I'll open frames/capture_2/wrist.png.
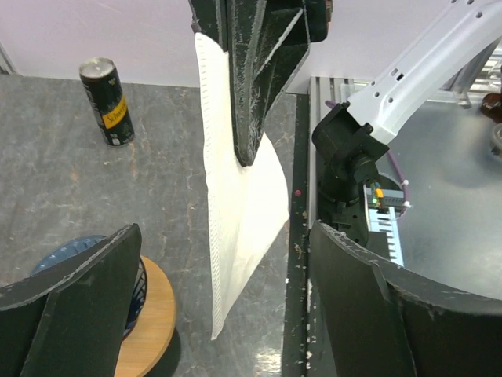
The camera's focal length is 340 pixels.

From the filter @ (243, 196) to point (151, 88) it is 630 mm.
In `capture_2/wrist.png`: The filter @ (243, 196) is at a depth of 159 mm.
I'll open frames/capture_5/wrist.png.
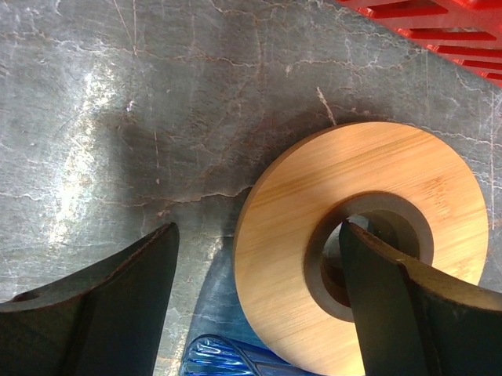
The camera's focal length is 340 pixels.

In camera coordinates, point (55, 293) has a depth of 75 mm.
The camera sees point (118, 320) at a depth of 87 mm.
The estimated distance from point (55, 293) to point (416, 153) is 133 mm.
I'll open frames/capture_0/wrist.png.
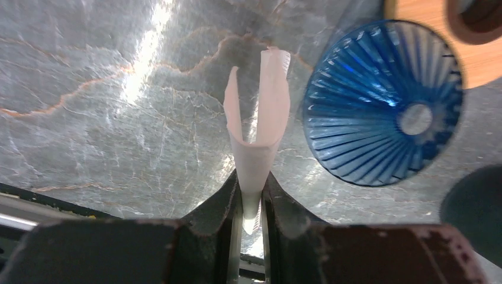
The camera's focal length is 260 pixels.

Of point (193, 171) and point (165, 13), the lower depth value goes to point (165, 13).
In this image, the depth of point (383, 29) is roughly 148 mm.
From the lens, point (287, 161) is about 212 mm away.
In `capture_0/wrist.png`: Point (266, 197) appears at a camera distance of 99 mm.
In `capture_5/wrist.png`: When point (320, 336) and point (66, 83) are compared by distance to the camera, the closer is point (66, 83).
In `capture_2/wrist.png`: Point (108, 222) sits 506 mm from the camera.
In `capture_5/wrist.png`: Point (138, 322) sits 101 mm from the camera.
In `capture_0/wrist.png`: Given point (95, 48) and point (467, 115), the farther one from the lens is point (467, 115).
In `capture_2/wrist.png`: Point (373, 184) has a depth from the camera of 556 mm.
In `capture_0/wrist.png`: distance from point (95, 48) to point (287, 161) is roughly 155 mm
